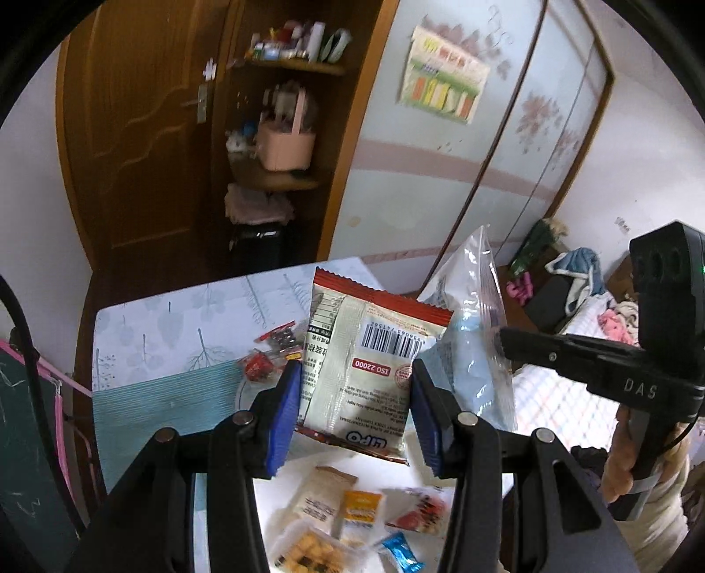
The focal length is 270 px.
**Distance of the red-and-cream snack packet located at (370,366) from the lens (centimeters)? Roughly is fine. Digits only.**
11

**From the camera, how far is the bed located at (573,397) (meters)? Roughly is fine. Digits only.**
0.75

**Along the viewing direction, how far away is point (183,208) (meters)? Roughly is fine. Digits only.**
1.18

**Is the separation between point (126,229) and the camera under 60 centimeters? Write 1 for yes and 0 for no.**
0

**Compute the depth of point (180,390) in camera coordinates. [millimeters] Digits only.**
356

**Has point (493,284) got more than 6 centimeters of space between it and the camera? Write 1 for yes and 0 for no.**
1

